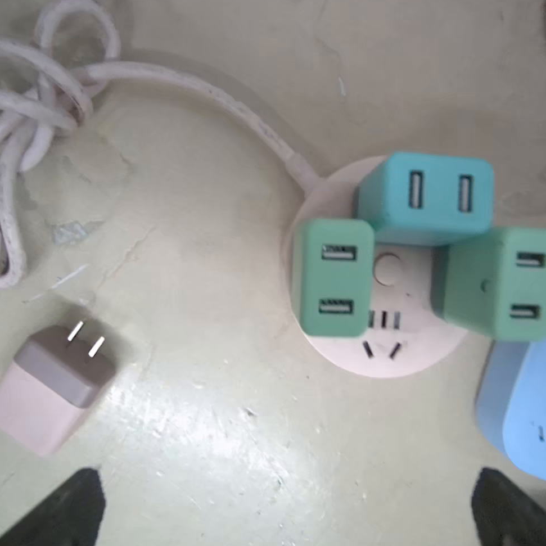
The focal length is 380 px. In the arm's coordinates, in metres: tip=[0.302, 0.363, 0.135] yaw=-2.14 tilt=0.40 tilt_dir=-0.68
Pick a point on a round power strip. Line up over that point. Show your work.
Round power strip: at (405, 340)
Spot straight below the gripper: (274, 361)
Offset right in the picture ≈ 0.064 m
Offset up in the picture ≈ 0.016 m
Picture right, in the arm's axes = (cos(yaw), sin(yaw)) = (cos(-2.14), sin(-2.14)) = (-0.539, -0.842)
Picture up, in the arm's axes = (-sin(yaw), cos(yaw)) = (0.842, -0.539)
Move = offset right × picture right + offset up × picture up = 0.064 × (-0.539, -0.842) + 0.016 × (0.842, -0.539) = (-0.021, -0.063) m
Goal = tip + move = (0.302, 0.363) + (-0.021, -0.063) = (0.281, 0.300) m
Length of the move = √((-0.021)² + (-0.063)²) = 0.066 m
Lined up before the move (within 0.02 m)? 0.066 ≥ 0.02, so no
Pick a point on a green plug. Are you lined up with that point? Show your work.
Green plug: at (334, 244)
Spot straight below the gripper: (274, 361)
Offset right in the picture ≈ 0.020 m
Offset up in the picture ≈ 0.059 m
Picture right, in the arm's axes = (cos(yaw), sin(yaw)) = (cos(-2.14), sin(-2.14)) = (-0.539, -0.842)
Picture up, in the arm's axes = (-sin(yaw), cos(yaw)) = (0.842, -0.539)
Move = offset right × picture right + offset up × picture up = 0.020 × (-0.539, -0.842) + 0.059 × (0.842, -0.539) = (0.039, -0.049) m
Goal = tip + move = (0.302, 0.363) + (0.039, -0.049) = (0.341, 0.314) m
Length of the move = √(0.039² + (-0.049)²) = 0.063 m
Lined up (within 0.02 m)? 0.063 ≥ 0.02, so no
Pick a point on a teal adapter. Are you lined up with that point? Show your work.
Teal adapter: at (495, 273)
Spot straight below the gripper: (274, 361)
Offset right in the picture ≈ 0.081 m
Offset up in the picture ≈ 0.050 m
Picture right, in the arm's axes = (cos(yaw), sin(yaw)) = (cos(-2.14), sin(-2.14)) = (-0.539, -0.842)
Picture up, in the arm's axes = (-sin(yaw), cos(yaw)) = (0.842, -0.539)
Move = offset right × picture right + offset up × picture up = 0.081 × (-0.539, -0.842) + 0.050 × (0.842, -0.539) = (-0.002, -0.095) m
Goal = tip + move = (0.302, 0.363) + (-0.002, -0.095) = (0.300, 0.268) m
Length of the move = √((-0.002)² + (-0.095)²) = 0.095 m
Lined up (within 0.02 m)? 0.095 ≥ 0.02, so no
